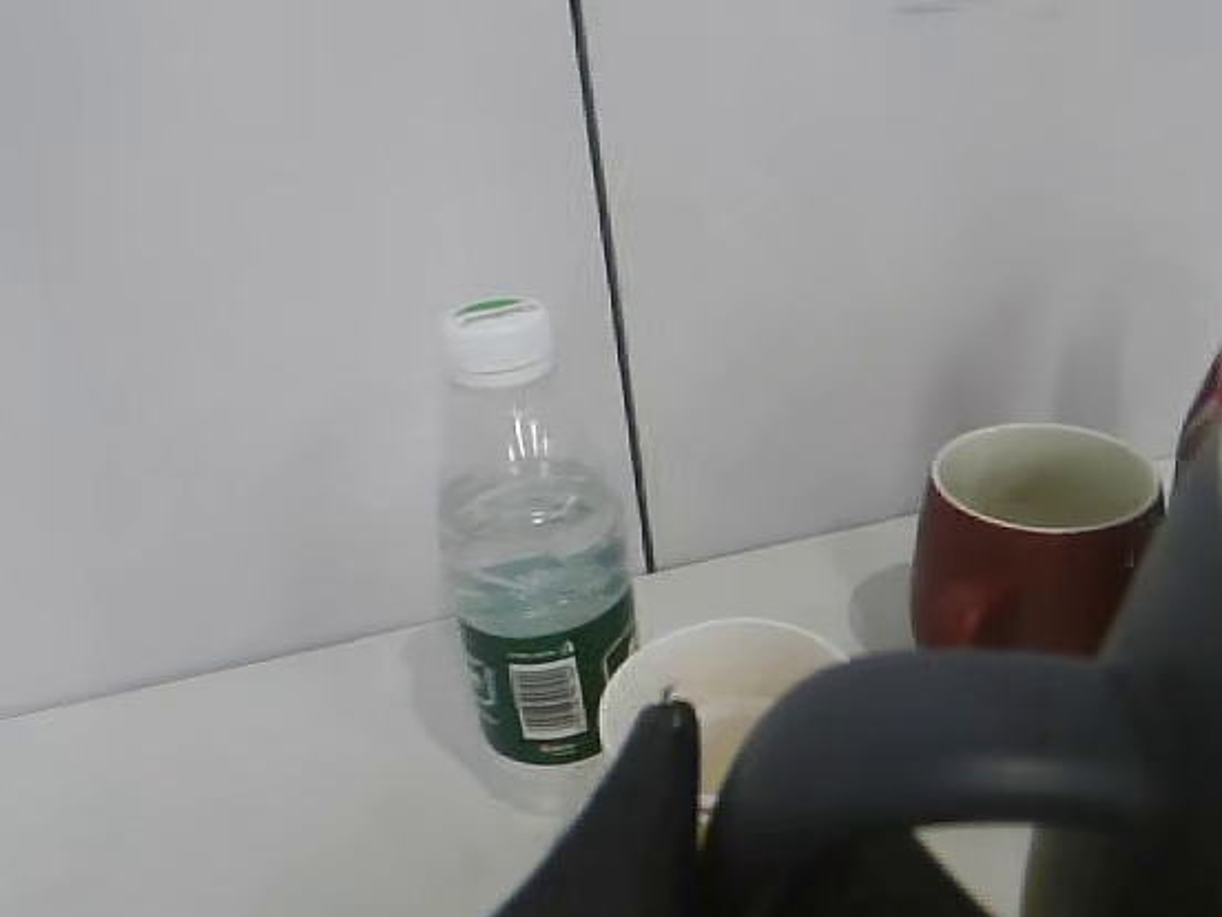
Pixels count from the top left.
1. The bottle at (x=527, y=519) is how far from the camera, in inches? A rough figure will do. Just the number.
13
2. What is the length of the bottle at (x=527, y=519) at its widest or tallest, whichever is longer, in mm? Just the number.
171
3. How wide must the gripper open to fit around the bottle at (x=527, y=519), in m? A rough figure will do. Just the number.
0.06
